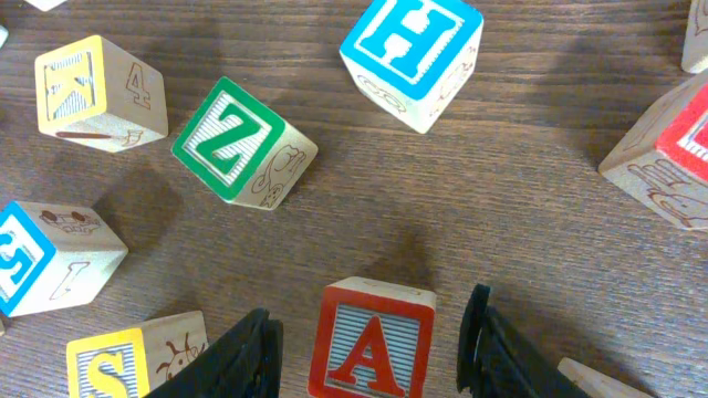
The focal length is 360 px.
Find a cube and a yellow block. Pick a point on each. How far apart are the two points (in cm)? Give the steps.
Cube: at (102, 106), depth ≈ 12.5 cm
Yellow block: at (70, 71), depth ≈ 13.0 cm
Difference in the image plane ≈ 2.1 cm
Depth difference = 13.0 - 12.5 = 0.5 cm
Straight-line distance = √(difference in the image plane² + depth difference²) = √(2.1² + 0.5²) = 2.2 cm
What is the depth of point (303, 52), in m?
0.144
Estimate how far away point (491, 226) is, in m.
0.120
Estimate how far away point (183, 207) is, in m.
0.148
